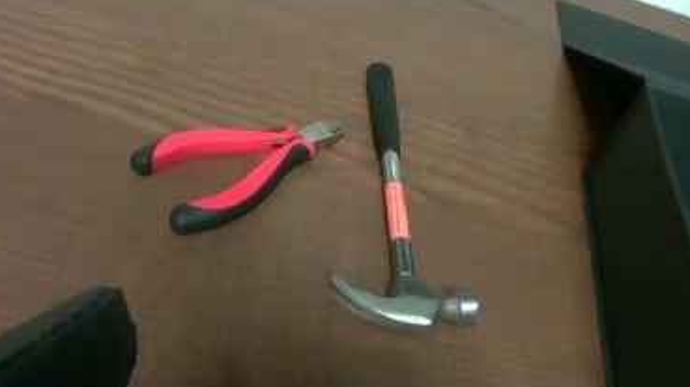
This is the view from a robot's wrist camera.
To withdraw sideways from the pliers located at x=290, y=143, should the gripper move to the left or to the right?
right
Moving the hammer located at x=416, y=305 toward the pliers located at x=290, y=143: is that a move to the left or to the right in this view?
left
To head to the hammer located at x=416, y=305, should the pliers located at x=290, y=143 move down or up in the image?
down
